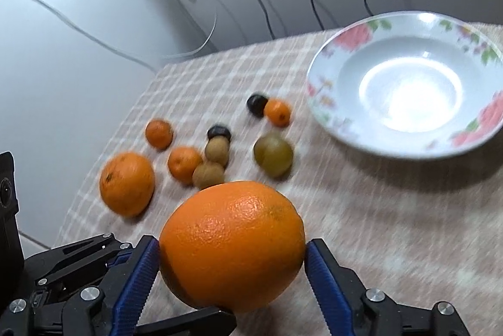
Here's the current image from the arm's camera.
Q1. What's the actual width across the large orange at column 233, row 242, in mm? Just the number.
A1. 65

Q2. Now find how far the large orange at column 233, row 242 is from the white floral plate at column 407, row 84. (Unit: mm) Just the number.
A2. 198

